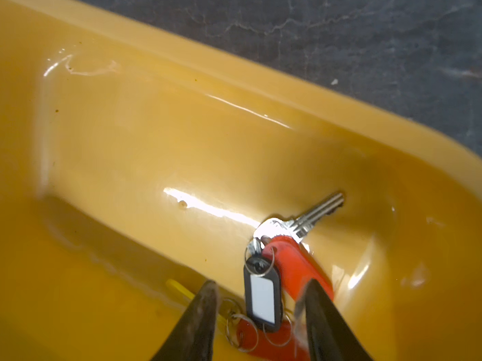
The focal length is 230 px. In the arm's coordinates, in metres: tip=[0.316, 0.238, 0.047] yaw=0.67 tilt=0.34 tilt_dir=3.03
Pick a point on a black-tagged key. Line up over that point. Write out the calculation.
Black-tagged key: pixel (262, 287)
Where the gripper would land: (276, 242)
Gap right in the picture ≈ -0.008 m
Gap up in the picture ≈ -0.027 m
Picture right, in the arm's axes = (cos(yaw), sin(yaw)) = (cos(0.67), sin(0.67)) = (0.784, 0.621)
Picture up, in the arm's axes = (-sin(yaw), cos(yaw)) = (-0.621, 0.784)
Move = gap right × picture right + gap up × picture up = -0.008 × (0.784, 0.621) + (-0.027) × (-0.621, 0.784) = (0.010, -0.026) m
Target = tip + move = (0.316, 0.238) + (0.010, -0.026) = (0.326, 0.212) m
Distance to move = √(0.010² + (-0.026)²) = 0.028 m
Lined up before moving (within 0.02 m)? 0.028 ≥ 0.02, so no
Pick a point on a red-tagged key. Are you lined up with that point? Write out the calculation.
Red-tagged key: pixel (296, 266)
Where the gripper would land: (276, 242)
Gap right in the picture ≈ 0.011 m
Gap up in the picture ≈ -0.012 m
Picture right, in the arm's axes = (cos(yaw), sin(yaw)) = (cos(0.67), sin(0.67)) = (0.784, 0.621)
Picture up, in the arm's axes = (-sin(yaw), cos(yaw)) = (-0.621, 0.784)
Move = gap right × picture right + gap up × picture up = 0.011 × (0.784, 0.621) + (-0.012) × (-0.621, 0.784) = (0.016, -0.003) m
Target = tip + move = (0.316, 0.238) + (0.016, -0.003) = (0.332, 0.235) m
Distance to move = √(0.016² + (-0.003)²) = 0.016 m
Lined up (within 0.02 m)? 0.016 < 0.02, so yes
